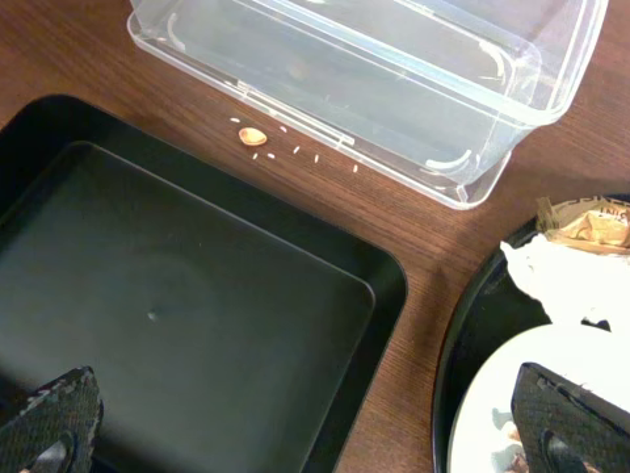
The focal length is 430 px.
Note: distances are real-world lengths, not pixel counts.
Operator: distance the point at (439, 397) and the point at (410, 346)
Robot: The point at (439, 397) and the point at (410, 346) are 0.039 m apart.
Operator: Depth order question: does the point at (83, 22) come after the point at (410, 346) going away from the camera? Answer yes or no.
Robot: Yes.
Operator: How far apart are the point at (320, 270) and the point at (151, 442) in real space, point to point?
Robot: The distance of the point at (320, 270) from the point at (151, 442) is about 0.145 m.
Operator: Distance of the point at (320, 270) from the lens?
Robot: The camera's distance to the point at (320, 270) comes out to 0.291 m.
Operator: How far is the point at (12, 225) from where the picture was taken?
Robot: By my estimate, the point at (12, 225) is 0.281 m from the camera.
Operator: How far away from the viewer does the point at (439, 397) sit?
Robot: In camera coordinates, the point at (439, 397) has a depth of 0.251 m.
